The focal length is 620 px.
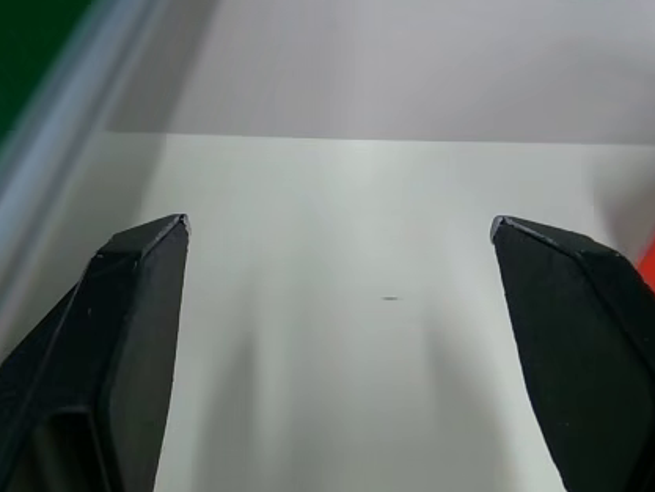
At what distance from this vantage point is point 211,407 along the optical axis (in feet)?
0.547

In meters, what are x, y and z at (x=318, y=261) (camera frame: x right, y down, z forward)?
(-0.003, 0.005, 0.199)

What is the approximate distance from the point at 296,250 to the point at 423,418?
0.066 meters

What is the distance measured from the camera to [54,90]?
142 mm

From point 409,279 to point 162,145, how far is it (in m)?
0.106

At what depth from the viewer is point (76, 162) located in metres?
0.150

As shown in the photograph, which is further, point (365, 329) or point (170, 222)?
point (365, 329)

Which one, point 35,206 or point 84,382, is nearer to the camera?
point 84,382

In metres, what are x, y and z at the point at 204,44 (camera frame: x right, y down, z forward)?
(-0.056, -0.092, 0.274)

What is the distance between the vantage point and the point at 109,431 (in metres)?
0.062

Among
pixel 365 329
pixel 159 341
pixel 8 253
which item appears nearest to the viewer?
pixel 159 341

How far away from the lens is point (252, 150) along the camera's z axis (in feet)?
0.760

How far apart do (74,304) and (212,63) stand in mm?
215

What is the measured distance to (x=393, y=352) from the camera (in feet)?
0.590

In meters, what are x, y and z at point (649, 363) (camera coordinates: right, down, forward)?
(0.034, 0.012, 0.067)

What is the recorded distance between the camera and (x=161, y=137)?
234 mm

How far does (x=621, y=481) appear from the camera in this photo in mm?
71

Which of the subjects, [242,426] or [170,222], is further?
[242,426]

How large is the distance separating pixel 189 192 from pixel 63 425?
0.161 m

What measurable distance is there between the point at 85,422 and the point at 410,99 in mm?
219

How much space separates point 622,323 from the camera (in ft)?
0.233

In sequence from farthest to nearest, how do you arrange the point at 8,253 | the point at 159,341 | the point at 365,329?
the point at 365,329, the point at 8,253, the point at 159,341

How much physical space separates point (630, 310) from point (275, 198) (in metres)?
0.154
